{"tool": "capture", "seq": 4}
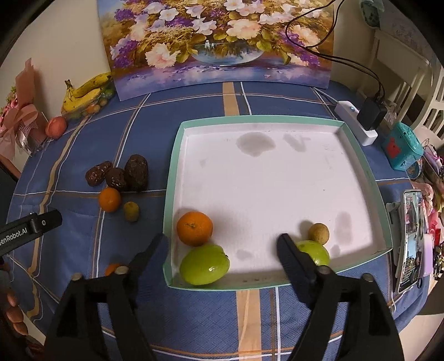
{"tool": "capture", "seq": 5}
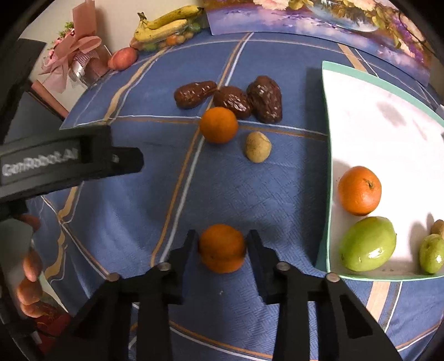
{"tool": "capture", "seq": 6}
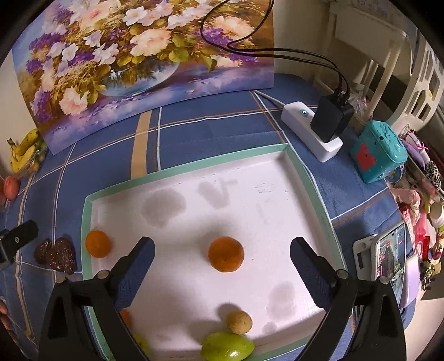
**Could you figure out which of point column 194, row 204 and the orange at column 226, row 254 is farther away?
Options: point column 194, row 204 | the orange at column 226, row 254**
point column 194, row 204

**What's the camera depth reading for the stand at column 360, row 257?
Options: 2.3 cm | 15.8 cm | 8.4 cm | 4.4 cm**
15.8 cm

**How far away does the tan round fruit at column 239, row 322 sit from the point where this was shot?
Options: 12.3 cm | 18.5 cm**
12.3 cm

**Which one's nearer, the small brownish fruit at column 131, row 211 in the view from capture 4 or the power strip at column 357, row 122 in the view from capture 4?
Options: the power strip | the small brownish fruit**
the small brownish fruit

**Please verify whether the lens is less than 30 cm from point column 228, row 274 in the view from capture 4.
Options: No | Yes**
Yes

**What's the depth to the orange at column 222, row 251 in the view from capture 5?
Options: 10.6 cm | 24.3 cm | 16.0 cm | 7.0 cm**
10.6 cm

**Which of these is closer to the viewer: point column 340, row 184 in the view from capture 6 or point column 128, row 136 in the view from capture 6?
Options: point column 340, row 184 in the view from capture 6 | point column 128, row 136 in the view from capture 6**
point column 340, row 184 in the view from capture 6

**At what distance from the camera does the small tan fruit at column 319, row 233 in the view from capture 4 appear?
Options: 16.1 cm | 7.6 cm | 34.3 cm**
16.1 cm

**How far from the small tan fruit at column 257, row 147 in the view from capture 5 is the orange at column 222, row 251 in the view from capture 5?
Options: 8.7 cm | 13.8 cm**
8.7 cm

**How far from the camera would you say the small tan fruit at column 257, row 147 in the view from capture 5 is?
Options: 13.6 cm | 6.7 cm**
13.6 cm

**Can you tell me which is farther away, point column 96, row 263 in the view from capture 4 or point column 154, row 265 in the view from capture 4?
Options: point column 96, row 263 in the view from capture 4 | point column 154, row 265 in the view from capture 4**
point column 96, row 263 in the view from capture 4

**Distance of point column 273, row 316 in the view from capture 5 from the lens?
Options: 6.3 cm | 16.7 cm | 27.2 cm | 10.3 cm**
10.3 cm

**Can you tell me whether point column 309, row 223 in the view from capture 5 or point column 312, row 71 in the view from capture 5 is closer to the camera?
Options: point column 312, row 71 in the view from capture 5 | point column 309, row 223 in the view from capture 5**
point column 309, row 223 in the view from capture 5

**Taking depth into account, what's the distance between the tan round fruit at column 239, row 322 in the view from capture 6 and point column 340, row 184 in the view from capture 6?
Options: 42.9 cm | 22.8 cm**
22.8 cm

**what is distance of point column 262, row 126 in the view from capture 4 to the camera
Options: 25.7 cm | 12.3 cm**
25.7 cm

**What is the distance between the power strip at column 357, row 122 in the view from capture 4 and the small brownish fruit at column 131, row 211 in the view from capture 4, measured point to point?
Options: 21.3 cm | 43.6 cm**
43.6 cm

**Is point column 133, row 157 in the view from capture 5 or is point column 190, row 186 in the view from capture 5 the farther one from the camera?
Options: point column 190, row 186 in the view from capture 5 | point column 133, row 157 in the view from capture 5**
point column 190, row 186 in the view from capture 5

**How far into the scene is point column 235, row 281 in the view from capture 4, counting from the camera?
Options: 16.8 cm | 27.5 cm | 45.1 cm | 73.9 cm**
16.8 cm

